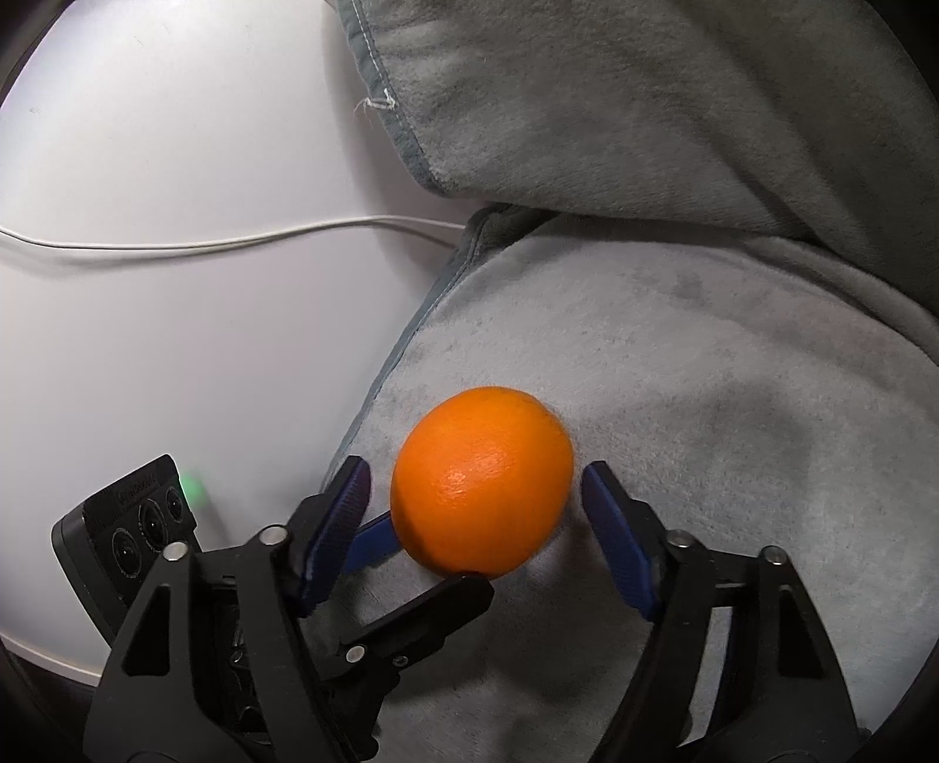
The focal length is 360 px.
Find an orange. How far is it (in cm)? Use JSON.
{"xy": [483, 482], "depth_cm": 10.3}
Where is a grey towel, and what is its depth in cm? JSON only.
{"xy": [705, 411], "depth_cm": 11.7}
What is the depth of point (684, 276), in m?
0.140
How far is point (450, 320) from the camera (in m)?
0.213
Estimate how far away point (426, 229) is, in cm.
21.2
